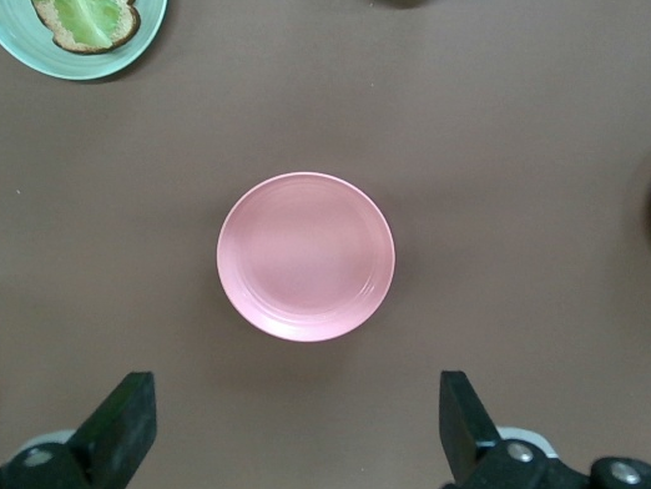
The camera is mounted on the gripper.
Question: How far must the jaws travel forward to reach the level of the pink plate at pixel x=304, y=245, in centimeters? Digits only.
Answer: 39.3

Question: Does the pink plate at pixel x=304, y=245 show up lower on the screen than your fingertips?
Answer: no

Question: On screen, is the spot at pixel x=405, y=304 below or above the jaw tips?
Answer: above

